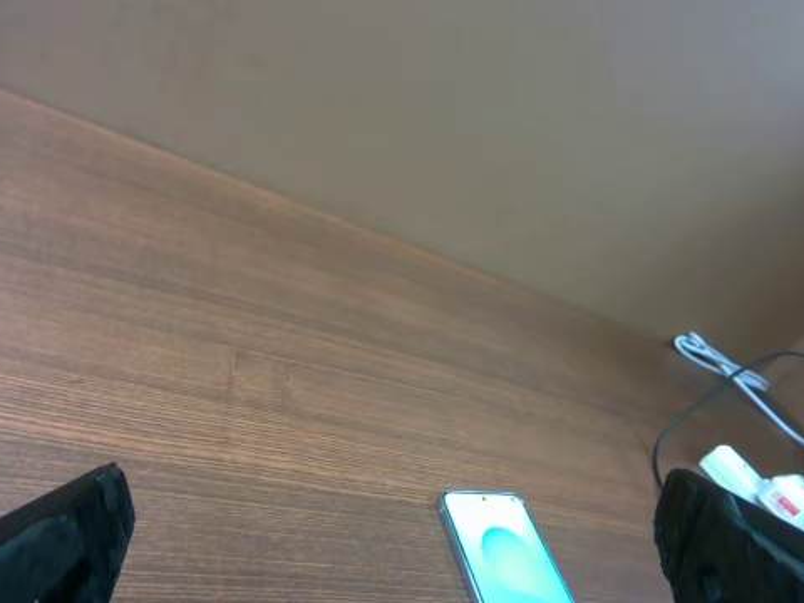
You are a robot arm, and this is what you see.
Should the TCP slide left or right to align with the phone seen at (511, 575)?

Right

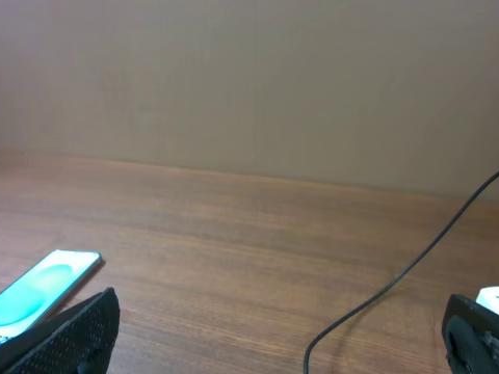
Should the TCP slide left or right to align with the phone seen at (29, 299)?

Left

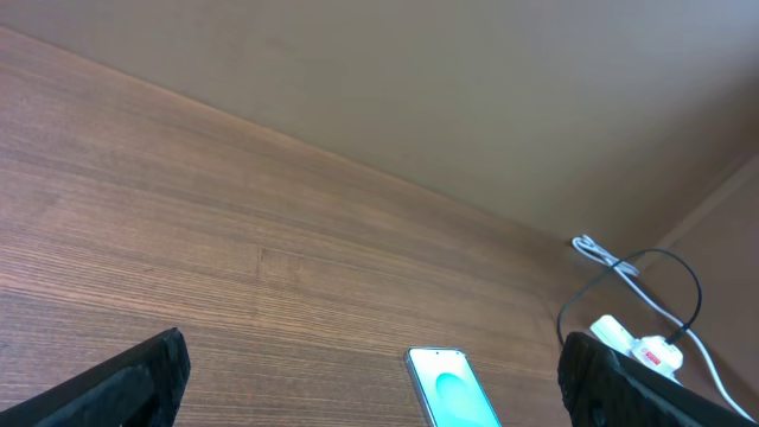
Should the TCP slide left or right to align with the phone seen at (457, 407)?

Right

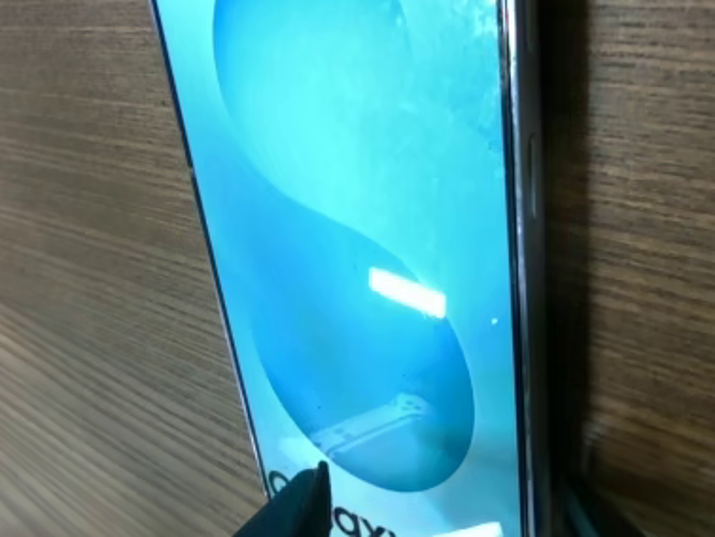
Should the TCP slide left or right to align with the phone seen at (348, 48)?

Left

